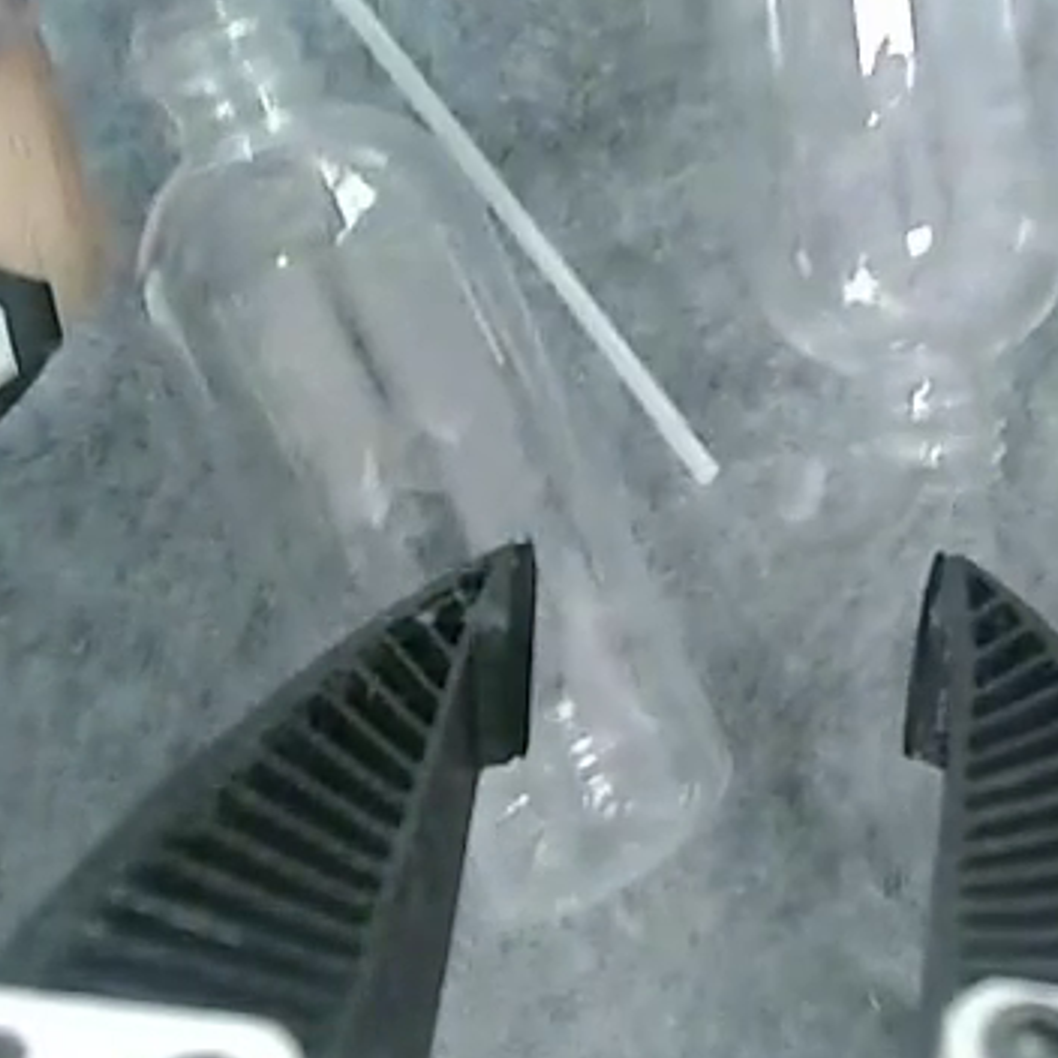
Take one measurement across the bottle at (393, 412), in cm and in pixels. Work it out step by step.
True size ≈ 13.6 cm
Edge pixels: (188, 10), (630, 878)
Size in pixels = √((630 - 188)² + (878 - 10)²) = 974 px
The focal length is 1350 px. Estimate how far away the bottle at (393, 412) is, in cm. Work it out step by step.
Depth = focal length · true size / size in pixels = 1350 · 13.6 / 974 = 18.9 cm
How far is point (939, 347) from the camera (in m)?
0.20
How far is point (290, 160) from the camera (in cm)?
18.4
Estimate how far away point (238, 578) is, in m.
0.19
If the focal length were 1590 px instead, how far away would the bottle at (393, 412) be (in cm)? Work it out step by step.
Depth = focal length · true size / size in pixels = 1590 · 13.6 / 974 = 22.2 cm
